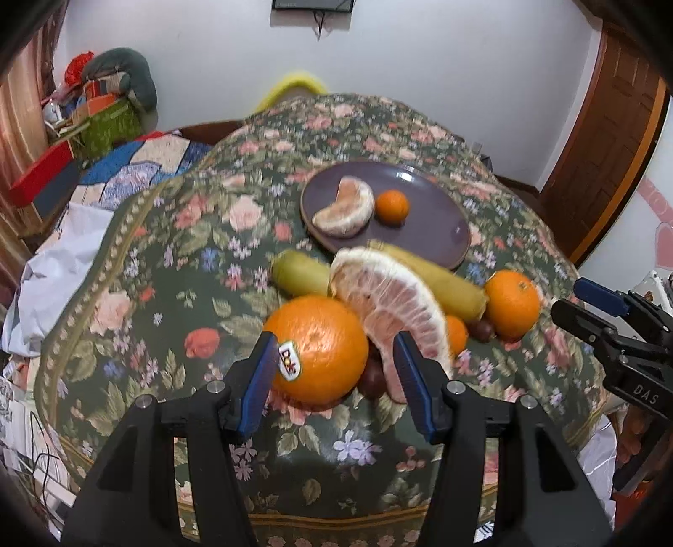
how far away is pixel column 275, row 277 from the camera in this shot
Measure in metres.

0.196 m

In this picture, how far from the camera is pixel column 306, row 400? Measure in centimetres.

13.4 cm

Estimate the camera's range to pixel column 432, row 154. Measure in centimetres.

49.8 cm

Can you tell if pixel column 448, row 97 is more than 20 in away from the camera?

yes

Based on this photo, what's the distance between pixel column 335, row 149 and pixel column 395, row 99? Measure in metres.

1.197 m

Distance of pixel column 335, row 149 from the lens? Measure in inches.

17.7 in

